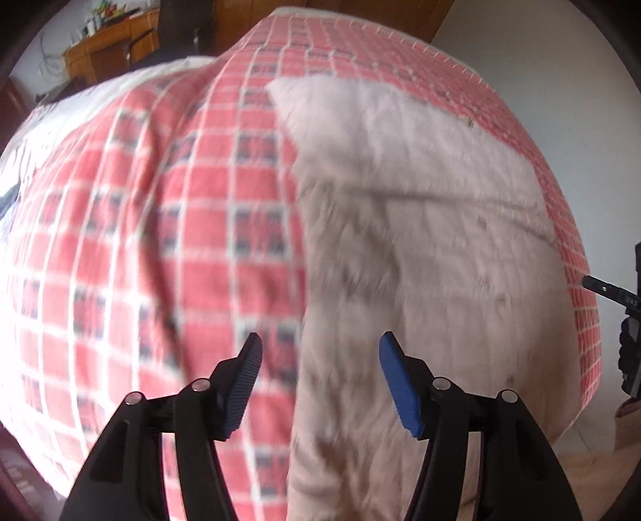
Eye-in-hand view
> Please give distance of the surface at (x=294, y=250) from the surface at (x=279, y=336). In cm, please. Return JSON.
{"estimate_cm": 6.9}
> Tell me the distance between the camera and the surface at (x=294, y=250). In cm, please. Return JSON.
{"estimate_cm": 19.6}
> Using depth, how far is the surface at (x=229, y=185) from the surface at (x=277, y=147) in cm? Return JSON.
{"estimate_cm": 6.8}
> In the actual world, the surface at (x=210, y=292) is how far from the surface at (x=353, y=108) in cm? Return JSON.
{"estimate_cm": 26.9}
